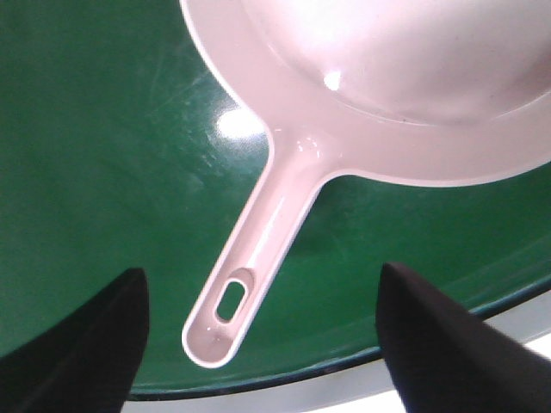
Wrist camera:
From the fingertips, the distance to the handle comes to 93mm.
